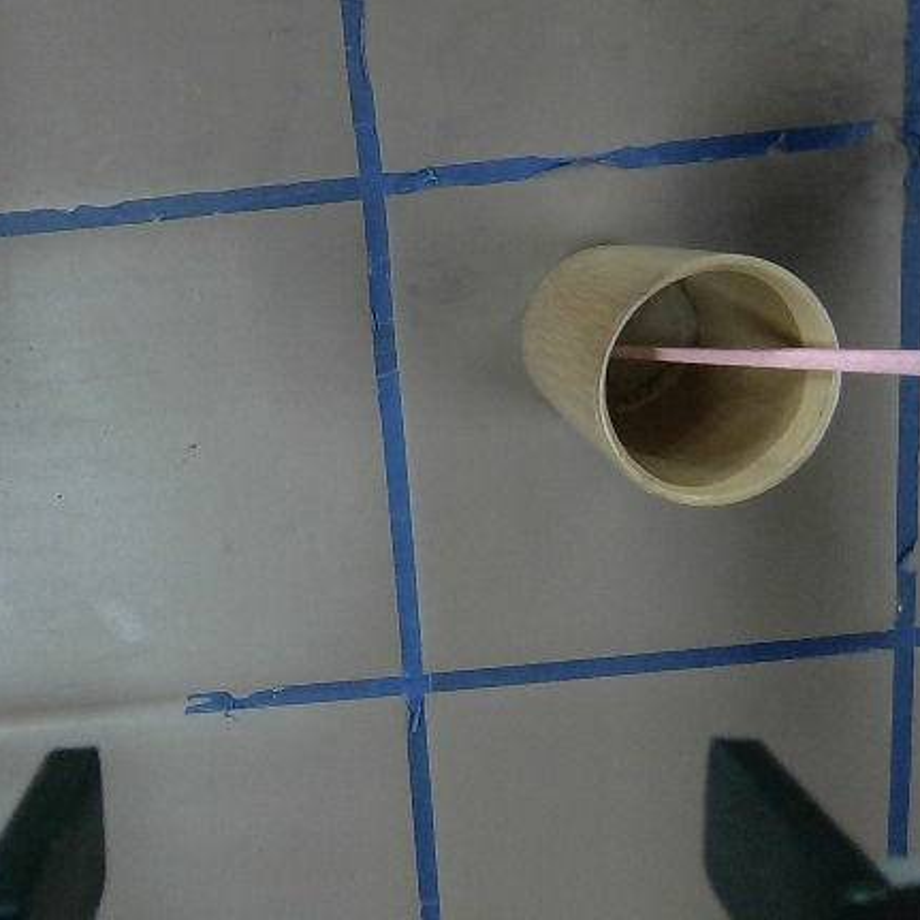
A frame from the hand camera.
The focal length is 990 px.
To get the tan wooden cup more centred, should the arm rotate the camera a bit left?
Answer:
No
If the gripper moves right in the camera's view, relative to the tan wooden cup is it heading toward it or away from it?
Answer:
Toward it
